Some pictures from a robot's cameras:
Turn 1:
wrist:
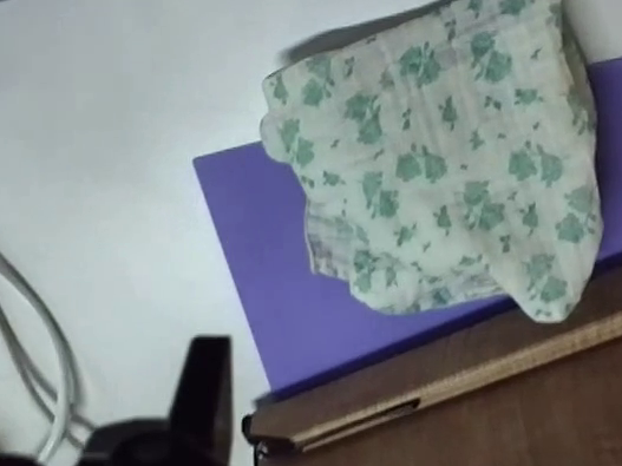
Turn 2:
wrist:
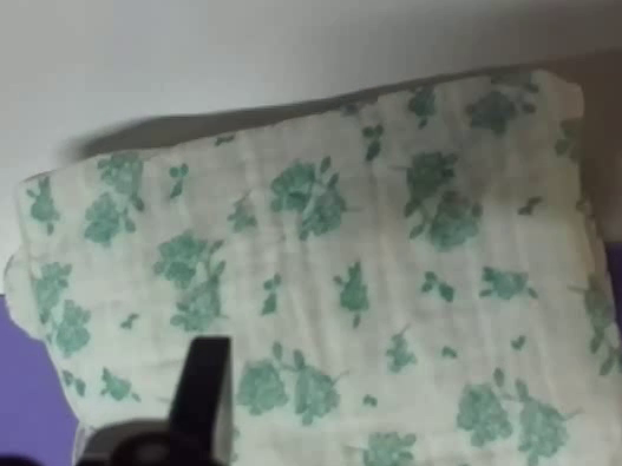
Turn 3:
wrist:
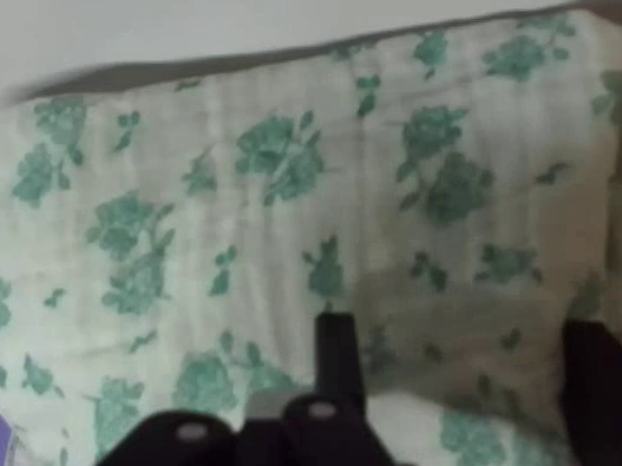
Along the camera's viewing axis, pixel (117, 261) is 18.4 cm out.
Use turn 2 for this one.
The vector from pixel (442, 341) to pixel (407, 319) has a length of 1.0 cm.
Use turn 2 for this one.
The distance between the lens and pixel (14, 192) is 27.3 cm.
